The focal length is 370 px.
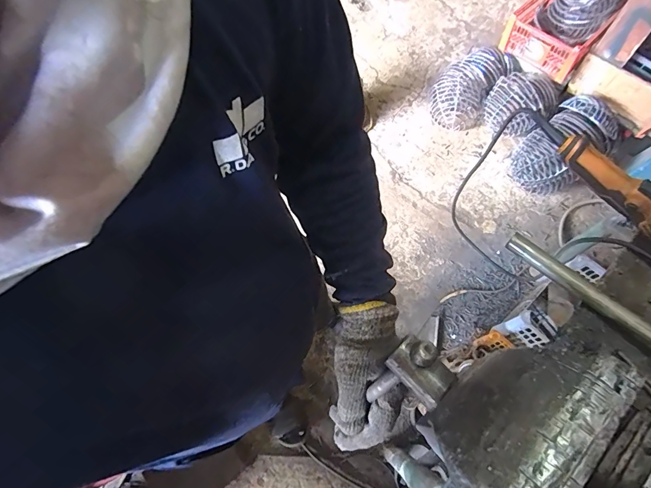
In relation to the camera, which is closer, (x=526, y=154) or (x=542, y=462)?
(x=542, y=462)

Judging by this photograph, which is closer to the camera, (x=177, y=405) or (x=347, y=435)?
(x=177, y=405)

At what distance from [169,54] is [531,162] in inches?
59.14

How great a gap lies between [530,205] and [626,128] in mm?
509

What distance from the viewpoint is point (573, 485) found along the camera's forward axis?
0.550 feet

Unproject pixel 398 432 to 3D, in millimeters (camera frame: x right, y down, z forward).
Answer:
(233, 589, 1152)

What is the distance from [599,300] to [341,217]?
300mm

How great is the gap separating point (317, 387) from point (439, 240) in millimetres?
682

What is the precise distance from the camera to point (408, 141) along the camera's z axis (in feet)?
5.206

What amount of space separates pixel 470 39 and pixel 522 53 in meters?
0.336

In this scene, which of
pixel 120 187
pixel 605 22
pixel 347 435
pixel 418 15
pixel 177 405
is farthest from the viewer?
pixel 418 15

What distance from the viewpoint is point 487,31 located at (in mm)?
1772

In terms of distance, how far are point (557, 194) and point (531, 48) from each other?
0.598m

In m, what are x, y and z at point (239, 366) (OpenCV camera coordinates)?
(-0.064, 0.094, 0.296)

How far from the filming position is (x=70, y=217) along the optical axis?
5.18 inches

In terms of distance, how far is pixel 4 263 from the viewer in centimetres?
12.5

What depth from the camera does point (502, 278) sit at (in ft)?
4.253

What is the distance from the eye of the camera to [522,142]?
4.591 feet

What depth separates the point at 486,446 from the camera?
0.191 meters

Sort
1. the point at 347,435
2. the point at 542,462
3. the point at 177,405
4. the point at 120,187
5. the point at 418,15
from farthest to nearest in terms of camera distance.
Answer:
the point at 418,15, the point at 347,435, the point at 177,405, the point at 542,462, the point at 120,187

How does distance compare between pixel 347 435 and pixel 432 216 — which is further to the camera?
pixel 432 216

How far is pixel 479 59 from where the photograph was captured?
1.566 metres

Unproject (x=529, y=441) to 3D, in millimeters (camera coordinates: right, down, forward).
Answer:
(105, 101, 182)
